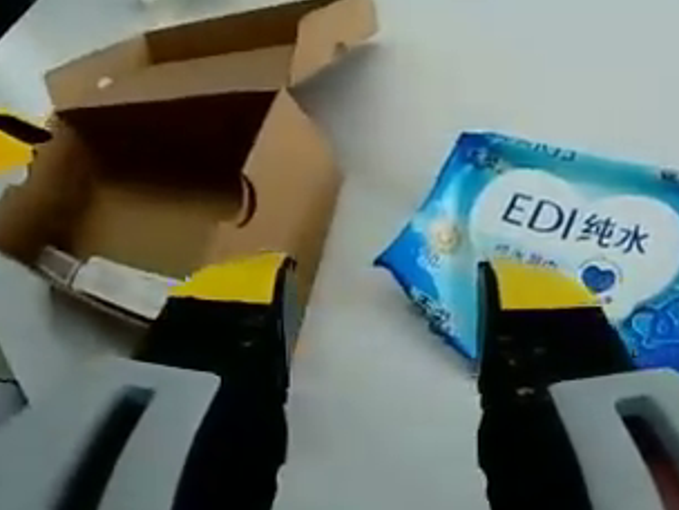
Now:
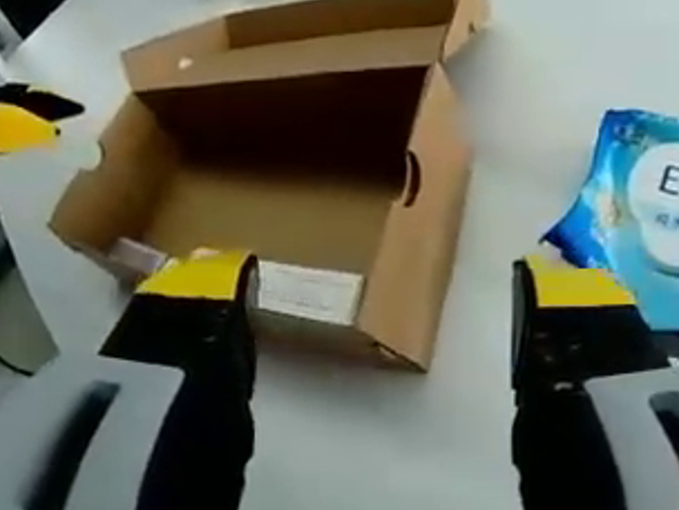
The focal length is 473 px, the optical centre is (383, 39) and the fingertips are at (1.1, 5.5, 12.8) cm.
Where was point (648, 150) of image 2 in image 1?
[501, 176]
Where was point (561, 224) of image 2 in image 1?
[389, 251]
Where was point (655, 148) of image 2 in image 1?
[508, 174]
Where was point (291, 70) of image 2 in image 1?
[175, 91]
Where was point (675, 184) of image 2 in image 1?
[520, 214]
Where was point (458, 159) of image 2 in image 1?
[316, 180]
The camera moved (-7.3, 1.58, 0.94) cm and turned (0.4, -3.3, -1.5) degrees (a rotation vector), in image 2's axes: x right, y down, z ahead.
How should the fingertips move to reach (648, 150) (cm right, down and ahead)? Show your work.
Same point in image 1: (501, 176)
Lens distortion: too large to triangulate
Estimated depth ~ 22.8 cm
Right of the camera ~ 14.7 cm
Down from the camera ~ 6.2 cm
Offset = (right, down, depth) - fingertips = (14.7, 6.2, 22.8) - (1.1, 5.5, 12.8) = (13.6, 0.7, 10.0) cm
Would the fingertips close on that exact spot? no
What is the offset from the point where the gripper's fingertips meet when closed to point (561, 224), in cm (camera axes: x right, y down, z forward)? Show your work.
Same point in image 1: (389, 251)
Lens distortion: too large to triangulate
Estimated depth ~ 20.2 cm
Right of the camera ~ 8.5 cm
Down from the camera ~ 8.8 cm
Offset = (right, down, depth) - fingertips = (8.5, 8.8, 20.2) - (1.1, 5.5, 12.8) = (7.4, 3.3, 7.4) cm
Would the fingertips close on that exact spot? no
